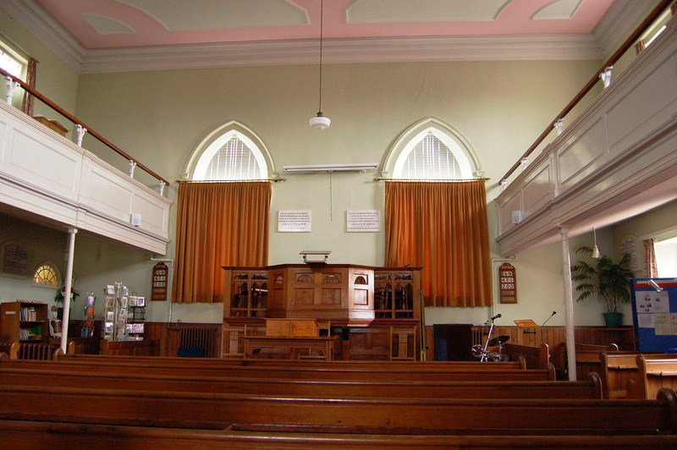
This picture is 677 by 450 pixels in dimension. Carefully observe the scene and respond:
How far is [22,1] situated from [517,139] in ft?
37.3

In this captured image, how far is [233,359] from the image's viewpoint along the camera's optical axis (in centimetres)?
531

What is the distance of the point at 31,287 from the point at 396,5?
383 inches

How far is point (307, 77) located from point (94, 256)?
6.70m

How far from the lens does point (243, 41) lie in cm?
1273

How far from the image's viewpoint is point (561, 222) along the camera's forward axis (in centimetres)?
801

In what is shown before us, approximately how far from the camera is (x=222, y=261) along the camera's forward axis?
39.0 ft

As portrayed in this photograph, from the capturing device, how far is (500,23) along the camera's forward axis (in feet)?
39.1

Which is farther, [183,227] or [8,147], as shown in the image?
[183,227]

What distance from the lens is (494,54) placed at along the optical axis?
40.9ft

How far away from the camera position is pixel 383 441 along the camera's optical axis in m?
2.04

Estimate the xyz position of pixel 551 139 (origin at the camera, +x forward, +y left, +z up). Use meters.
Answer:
(11.84, -4.91, 1.98)

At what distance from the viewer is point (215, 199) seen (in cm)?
1220

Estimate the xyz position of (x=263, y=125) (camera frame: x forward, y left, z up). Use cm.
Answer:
(1260, 184, 244)

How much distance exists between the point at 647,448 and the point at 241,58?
12.5 m

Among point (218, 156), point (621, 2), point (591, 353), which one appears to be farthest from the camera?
point (218, 156)

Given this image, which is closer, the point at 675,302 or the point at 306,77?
the point at 675,302

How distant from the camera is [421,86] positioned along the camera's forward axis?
1251cm

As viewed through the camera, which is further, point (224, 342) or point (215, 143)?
point (215, 143)

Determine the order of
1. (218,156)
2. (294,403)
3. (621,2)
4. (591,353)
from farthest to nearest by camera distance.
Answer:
(218,156) > (621,2) > (591,353) > (294,403)

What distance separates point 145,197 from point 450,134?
23.4 ft

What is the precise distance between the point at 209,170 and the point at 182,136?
3.44 ft

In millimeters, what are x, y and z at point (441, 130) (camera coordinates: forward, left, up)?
(12375, -2479, 2275)
